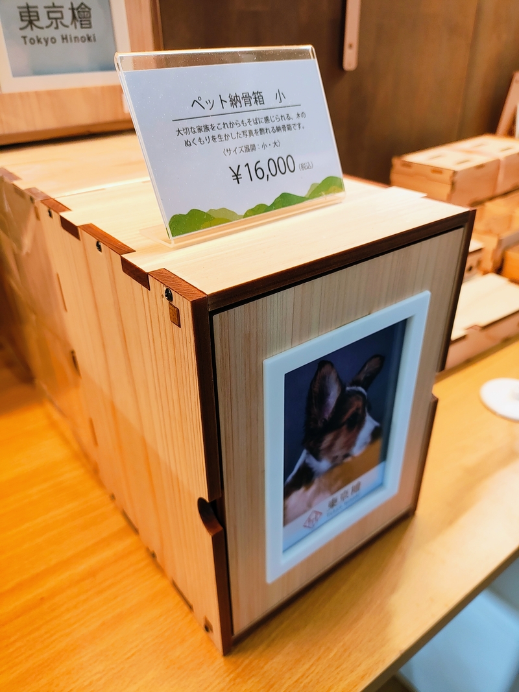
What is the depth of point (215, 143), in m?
0.200
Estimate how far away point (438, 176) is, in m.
0.669
